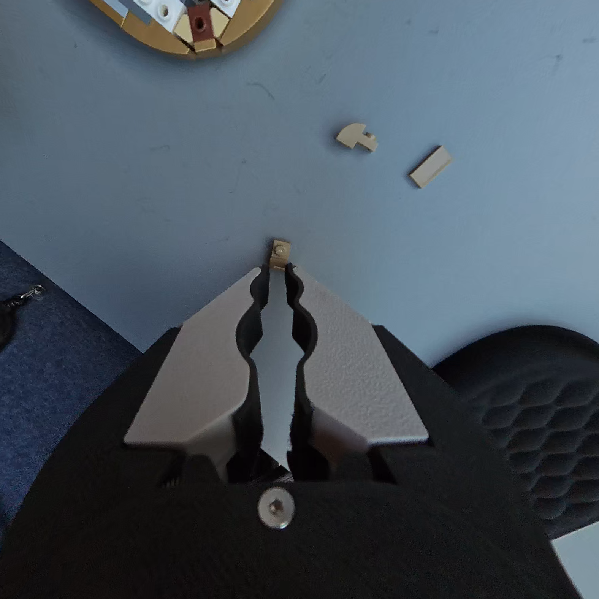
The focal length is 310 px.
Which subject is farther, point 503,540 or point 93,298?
point 93,298

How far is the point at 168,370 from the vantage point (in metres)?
0.079

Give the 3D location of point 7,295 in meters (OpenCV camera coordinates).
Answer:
(-0.166, -0.003, 0.163)

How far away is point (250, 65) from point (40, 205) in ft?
0.421

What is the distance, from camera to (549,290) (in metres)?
0.151

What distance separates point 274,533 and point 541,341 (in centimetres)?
15.3

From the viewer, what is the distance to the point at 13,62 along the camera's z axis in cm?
12.6

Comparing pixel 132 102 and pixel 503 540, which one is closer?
pixel 503 540

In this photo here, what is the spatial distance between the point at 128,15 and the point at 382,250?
13.5 cm

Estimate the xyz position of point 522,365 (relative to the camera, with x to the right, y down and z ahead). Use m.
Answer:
(0.101, 0.030, 0.147)

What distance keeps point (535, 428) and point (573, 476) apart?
0.039 m

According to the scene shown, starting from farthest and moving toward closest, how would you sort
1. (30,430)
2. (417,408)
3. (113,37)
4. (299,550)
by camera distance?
(30,430), (113,37), (417,408), (299,550)

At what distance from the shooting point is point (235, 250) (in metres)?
0.155

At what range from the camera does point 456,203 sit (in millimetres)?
138

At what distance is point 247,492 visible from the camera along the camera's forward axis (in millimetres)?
52

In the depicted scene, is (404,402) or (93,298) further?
(93,298)

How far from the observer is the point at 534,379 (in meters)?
0.148

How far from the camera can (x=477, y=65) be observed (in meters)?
0.118

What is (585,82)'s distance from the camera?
11.8 centimetres

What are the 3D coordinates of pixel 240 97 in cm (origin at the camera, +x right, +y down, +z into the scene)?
(-2.6, -8.6, 12.7)

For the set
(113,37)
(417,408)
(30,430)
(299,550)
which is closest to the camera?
(299,550)

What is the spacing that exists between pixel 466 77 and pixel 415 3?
32 millimetres
